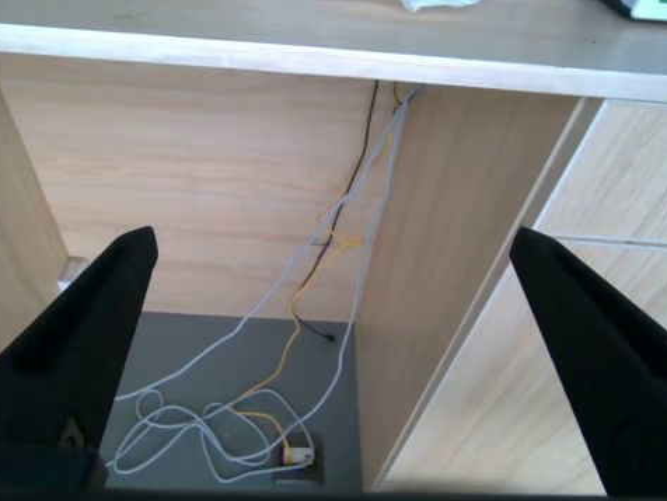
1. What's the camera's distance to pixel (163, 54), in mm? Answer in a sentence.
The camera is 257 mm from pixel (163, 54).
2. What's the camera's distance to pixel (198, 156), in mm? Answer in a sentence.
The camera is 995 mm from pixel (198, 156).
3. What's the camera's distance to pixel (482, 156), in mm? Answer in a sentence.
The camera is 577 mm from pixel (482, 156).
